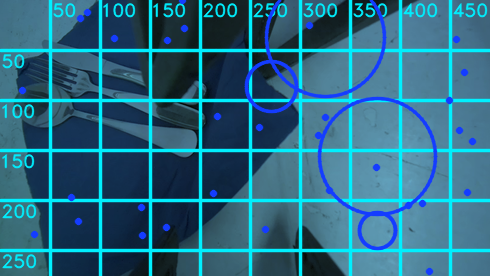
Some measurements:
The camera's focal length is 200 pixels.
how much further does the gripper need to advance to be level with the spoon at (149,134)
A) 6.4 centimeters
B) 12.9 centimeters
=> A) 6.4 centimeters
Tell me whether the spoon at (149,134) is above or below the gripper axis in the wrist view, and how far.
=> Up by 1.7 centimeters
